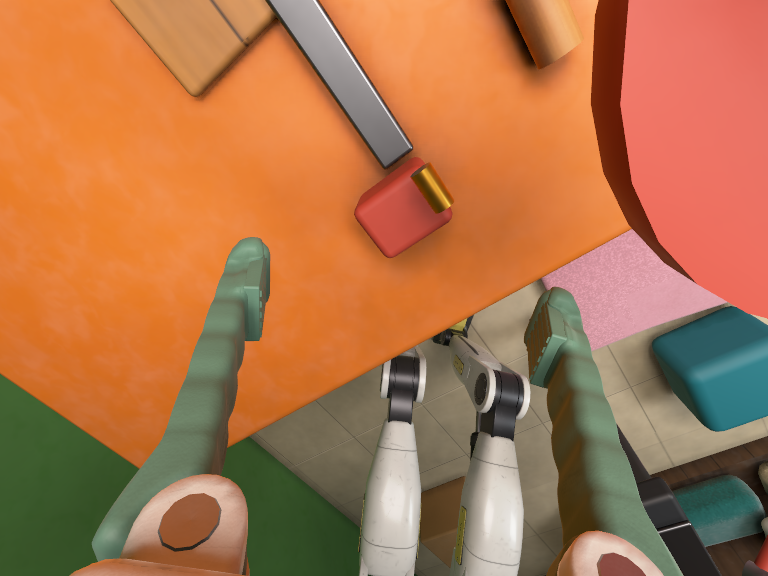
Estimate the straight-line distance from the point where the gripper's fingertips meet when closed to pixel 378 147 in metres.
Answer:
0.203

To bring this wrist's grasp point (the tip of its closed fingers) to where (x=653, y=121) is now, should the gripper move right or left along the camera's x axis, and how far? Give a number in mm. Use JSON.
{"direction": "right", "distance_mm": 53}

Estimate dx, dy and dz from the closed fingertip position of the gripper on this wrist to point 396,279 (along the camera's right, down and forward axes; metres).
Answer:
(0.005, -0.011, 0.236)

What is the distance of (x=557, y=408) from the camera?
125 millimetres

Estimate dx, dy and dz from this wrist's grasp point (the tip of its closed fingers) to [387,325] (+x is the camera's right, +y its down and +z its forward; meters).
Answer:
(-0.005, 0.044, 0.265)

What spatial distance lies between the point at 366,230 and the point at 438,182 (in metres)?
0.089

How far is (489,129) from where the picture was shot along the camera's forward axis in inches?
13.23

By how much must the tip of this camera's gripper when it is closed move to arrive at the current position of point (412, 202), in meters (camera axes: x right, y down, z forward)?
(0.014, -0.070, 0.117)

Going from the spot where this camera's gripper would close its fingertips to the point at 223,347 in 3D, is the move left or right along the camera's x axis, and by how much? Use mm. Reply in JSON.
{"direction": "left", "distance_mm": 55}

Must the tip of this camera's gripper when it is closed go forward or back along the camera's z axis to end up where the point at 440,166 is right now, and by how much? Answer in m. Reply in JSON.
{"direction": "forward", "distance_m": 0.177}

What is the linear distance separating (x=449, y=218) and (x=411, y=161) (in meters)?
0.060

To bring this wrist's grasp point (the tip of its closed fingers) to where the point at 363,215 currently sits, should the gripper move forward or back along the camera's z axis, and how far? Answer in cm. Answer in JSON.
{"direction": "forward", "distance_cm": 12.4}

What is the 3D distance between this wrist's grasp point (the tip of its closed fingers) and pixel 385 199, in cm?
13.8

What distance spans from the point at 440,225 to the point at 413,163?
5.5 centimetres

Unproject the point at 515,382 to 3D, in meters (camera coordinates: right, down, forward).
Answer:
(0.267, 0.192, 0.744)

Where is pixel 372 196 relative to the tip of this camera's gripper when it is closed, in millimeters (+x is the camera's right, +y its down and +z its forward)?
(-18, -77, 123)

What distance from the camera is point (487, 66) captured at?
0.314 metres

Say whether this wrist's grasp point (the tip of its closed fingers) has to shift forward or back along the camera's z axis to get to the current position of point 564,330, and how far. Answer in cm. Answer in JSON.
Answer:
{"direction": "back", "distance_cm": 3.5}

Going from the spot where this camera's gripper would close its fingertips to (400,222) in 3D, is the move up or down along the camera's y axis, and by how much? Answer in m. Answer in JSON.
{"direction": "up", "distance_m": 0.056}

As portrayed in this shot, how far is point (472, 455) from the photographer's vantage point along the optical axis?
2.466 feet
